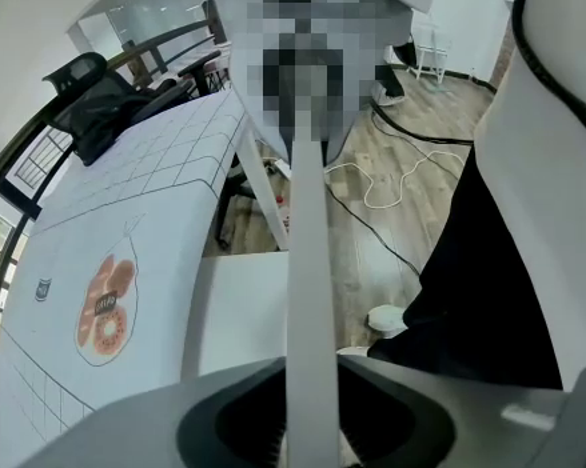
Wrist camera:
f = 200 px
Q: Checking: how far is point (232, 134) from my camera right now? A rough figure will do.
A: Approximately 35 cm.
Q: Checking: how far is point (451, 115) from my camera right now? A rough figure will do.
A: Approximately 158 cm.
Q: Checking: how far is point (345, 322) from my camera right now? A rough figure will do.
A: Approximately 81 cm.
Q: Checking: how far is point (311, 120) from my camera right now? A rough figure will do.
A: Approximately 14 cm.
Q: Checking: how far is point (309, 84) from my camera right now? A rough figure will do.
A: Approximately 13 cm.
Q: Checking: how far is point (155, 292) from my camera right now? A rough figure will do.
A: Approximately 19 cm.
